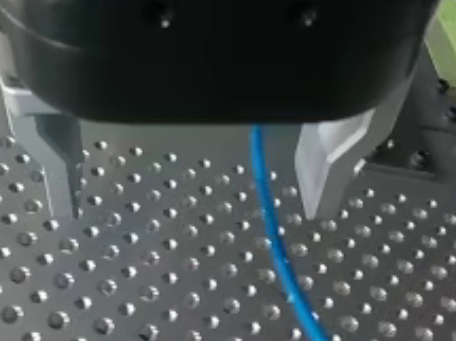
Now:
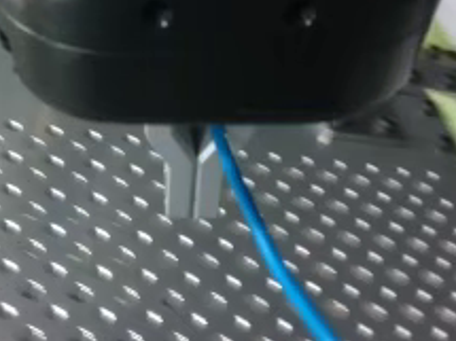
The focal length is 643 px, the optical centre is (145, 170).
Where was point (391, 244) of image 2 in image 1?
[409, 268]
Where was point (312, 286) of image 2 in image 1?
[327, 300]
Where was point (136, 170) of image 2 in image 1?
[172, 184]
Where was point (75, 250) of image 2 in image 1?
[107, 251]
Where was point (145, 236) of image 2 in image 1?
[173, 242]
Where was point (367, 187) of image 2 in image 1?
[394, 215]
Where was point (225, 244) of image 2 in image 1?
[246, 255]
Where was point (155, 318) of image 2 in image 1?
[174, 315]
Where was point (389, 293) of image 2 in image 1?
[401, 312]
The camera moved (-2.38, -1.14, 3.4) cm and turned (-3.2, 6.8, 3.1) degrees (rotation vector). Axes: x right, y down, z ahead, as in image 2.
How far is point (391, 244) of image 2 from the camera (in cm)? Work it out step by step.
In image 1: (409, 268)
Lens distortion: small
With the camera's turn undone = (409, 268) rotated by (3.2, -6.8, -3.1) degrees = (326, 217)
Parallax in x = 326 - 391 = -65 px
Pixels from centre = 326 - 145 = 181 px
Depth = (focal length × move right - pixels from centre × move ahead) / parallax = (643 × (-2.38) - 181 × 3.4) / (-65) = (-1530.34 - 615.4) / (-65) = -2145.74 / (-65) = 33.0 cm
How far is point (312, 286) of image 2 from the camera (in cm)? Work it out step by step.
In image 1: (327, 300)
Lens distortion: small
With the camera's turn undone = (327, 300) rotated by (3.2, -6.8, -3.1) degrees = (251, 252)
Parallax in x = 251 - 312 = -61 px
Pixels from centre = 251 - 145 = 106 px
Depth = (focal length × move right - pixels from centre × move ahead) / parallax = (643 × (-2.38) - 106 × 3.4) / (-61) = (-1530.34 - 360.4) / (-61) = -1890.74 / (-61) = 31.0 cm
